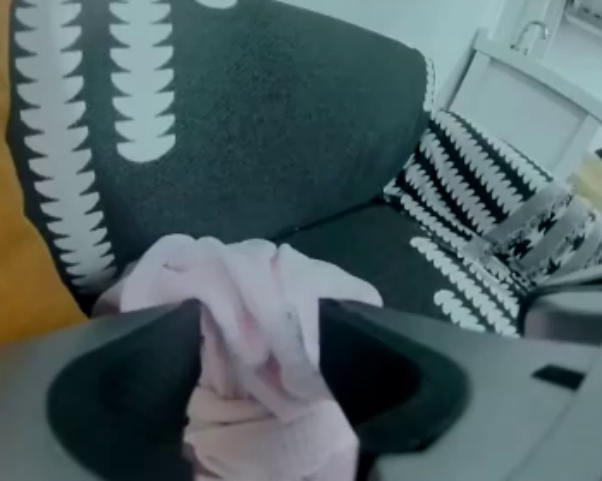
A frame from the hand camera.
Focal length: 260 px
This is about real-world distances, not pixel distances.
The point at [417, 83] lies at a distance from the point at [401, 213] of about 10.4 in.
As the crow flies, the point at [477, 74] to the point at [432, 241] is 25.5 in.
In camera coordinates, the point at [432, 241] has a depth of 19.0 in.
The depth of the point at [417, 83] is 16.0 in.
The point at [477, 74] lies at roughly 26.3 in from the camera.
